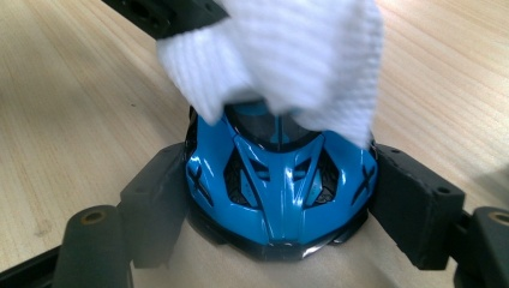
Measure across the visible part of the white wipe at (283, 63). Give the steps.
Physical size ~ 7.1 cm
Edges: (159, 50), (377, 74)
Size in pixels = sqrt((377 - 159)**2 + (74 - 50)**2) = 219 px
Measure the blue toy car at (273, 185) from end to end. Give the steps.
Physical size ~ 5.9 cm
Edges: (185, 148), (360, 223)
Size in pixels = sqrt((360 - 185)**2 + (223 - 148)**2) = 190 px
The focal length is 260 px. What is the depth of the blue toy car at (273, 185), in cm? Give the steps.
Depth = focal length * physical size / size in pixels = 260 * 5.9 / 190 = 8.1 cm
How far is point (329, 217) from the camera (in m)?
0.075
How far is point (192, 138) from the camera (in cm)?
8.0
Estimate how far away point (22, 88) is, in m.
0.133
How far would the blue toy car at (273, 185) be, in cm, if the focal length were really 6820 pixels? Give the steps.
Depth = focal length * physical size / size in pixels = 6820 * 5.9 / 190 = 211.8 cm
